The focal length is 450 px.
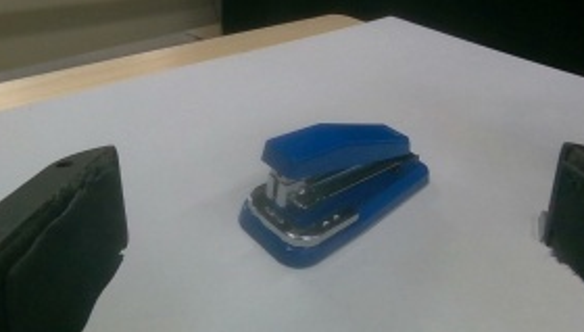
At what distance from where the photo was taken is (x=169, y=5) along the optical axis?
167.3 cm

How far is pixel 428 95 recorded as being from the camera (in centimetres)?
44.4

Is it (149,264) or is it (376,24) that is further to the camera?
(376,24)

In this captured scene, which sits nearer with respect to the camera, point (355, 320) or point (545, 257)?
point (355, 320)

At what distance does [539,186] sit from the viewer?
328 millimetres

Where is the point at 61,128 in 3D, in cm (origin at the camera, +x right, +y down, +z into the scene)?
(-17.2, -2.8, 33.4)

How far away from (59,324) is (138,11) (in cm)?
170.3

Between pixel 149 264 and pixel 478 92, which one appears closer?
pixel 149 264

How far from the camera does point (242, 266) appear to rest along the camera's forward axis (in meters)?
0.24

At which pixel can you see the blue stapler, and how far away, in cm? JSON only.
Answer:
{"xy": [332, 191], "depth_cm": 26.0}

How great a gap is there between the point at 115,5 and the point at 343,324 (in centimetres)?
156.5

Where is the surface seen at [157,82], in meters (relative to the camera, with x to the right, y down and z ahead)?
(-0.124, -0.077, 0.412)

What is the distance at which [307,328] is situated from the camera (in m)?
0.21

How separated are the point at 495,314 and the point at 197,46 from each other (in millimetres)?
446

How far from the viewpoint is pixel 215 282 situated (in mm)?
232

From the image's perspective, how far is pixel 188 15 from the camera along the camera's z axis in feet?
5.76

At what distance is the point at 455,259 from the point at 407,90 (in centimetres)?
22.9

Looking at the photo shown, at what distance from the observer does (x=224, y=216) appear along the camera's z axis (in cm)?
27.3
